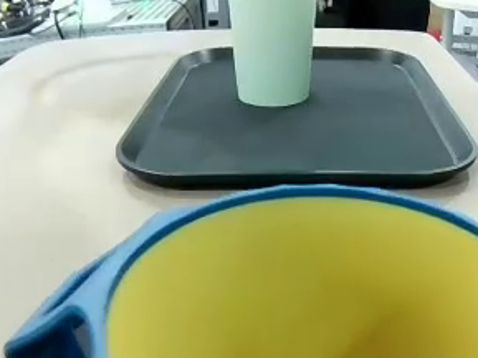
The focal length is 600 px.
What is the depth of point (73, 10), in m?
1.54
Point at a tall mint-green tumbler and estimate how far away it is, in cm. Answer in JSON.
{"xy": [270, 12], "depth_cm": 47.2}
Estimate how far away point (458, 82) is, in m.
0.62
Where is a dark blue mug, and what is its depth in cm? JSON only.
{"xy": [328, 343], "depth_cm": 13.8}
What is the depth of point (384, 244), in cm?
12.5
